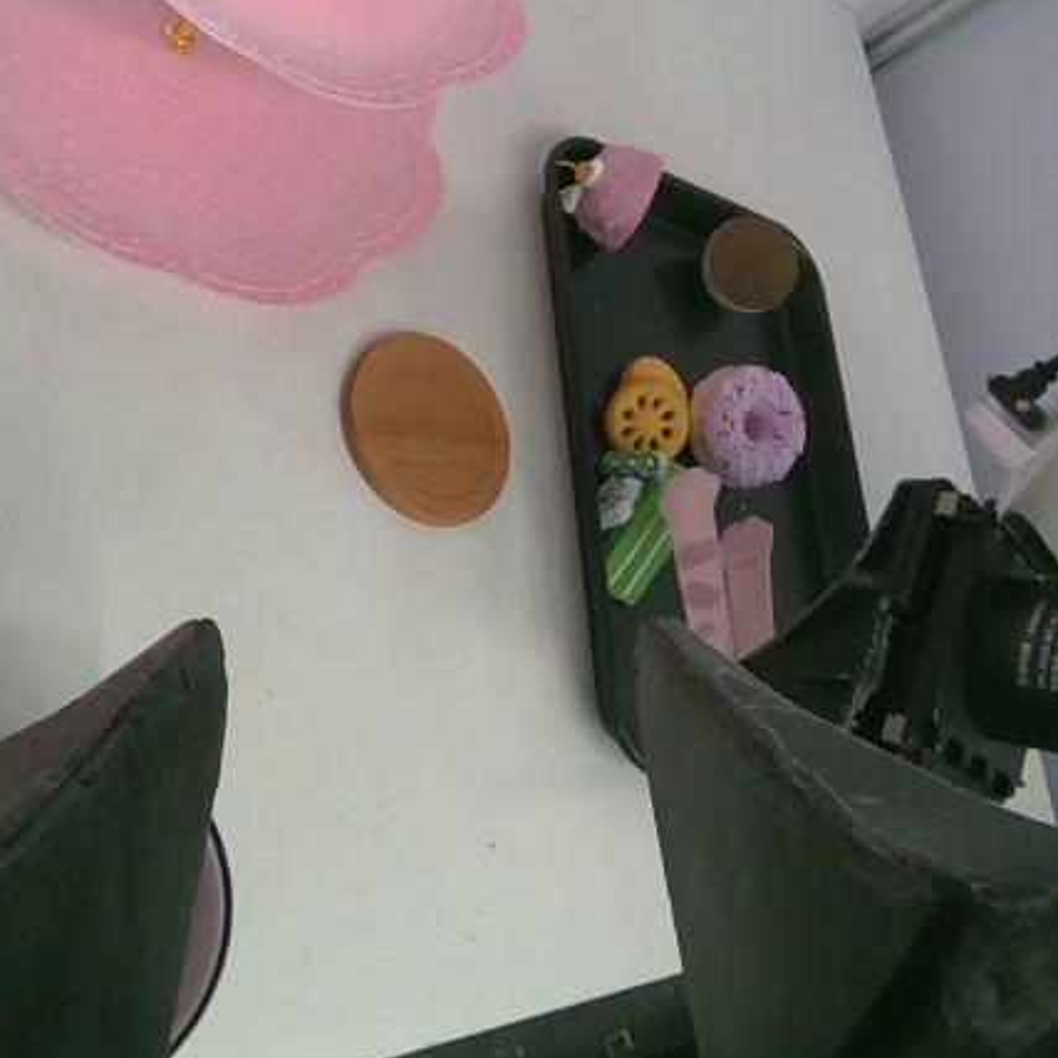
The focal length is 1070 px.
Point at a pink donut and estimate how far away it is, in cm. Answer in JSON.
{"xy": [747, 405], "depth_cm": 58.0}
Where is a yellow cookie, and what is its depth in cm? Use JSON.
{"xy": [650, 412], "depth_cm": 55.2}
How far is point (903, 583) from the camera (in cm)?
36.3
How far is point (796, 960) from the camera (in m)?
0.083
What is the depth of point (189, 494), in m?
0.400
